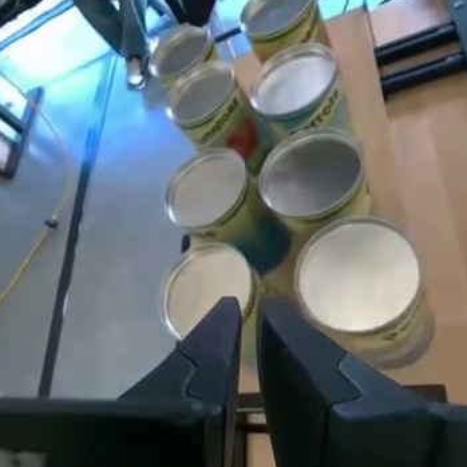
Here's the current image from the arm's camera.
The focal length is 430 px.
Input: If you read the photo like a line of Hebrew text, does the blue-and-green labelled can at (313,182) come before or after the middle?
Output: before
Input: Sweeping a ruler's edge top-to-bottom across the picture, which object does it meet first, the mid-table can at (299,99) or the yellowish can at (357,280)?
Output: the mid-table can
